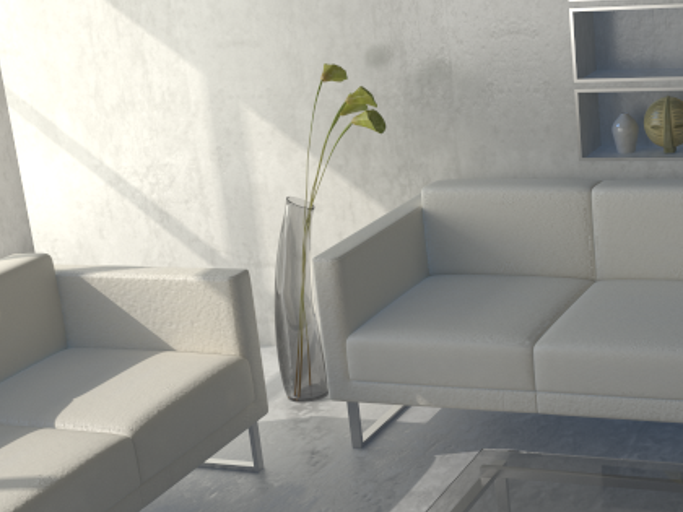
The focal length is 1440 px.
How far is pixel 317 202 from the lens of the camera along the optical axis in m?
5.05

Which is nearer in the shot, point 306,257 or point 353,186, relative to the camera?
point 306,257

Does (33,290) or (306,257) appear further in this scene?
(306,257)

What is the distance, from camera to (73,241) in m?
5.58

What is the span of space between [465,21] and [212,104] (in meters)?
1.01

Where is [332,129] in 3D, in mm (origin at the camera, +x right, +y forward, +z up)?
(-27, 4946, 429)

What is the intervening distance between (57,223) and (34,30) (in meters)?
0.72

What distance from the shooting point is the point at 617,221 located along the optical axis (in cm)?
432

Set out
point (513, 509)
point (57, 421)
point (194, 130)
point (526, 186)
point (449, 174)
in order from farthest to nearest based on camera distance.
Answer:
point (194, 130), point (449, 174), point (526, 186), point (57, 421), point (513, 509)

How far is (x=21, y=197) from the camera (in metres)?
6.93

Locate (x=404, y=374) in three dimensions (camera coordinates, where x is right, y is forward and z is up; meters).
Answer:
(0.18, 4.10, -0.34)

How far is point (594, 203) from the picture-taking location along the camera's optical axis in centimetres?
435

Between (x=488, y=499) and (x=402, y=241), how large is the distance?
1271 mm

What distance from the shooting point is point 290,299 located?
4624 mm

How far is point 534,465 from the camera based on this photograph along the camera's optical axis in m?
3.55

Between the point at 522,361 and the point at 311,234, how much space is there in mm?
1371

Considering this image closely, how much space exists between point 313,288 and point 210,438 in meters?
0.86

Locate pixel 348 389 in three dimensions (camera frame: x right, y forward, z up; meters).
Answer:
(0.02, 4.22, -0.39)

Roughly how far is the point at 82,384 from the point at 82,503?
1.95 feet

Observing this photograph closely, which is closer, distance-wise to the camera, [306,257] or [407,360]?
[407,360]

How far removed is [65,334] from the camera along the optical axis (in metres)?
4.36

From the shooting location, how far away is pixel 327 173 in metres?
5.00

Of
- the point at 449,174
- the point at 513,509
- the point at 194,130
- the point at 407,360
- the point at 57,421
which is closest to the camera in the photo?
the point at 513,509
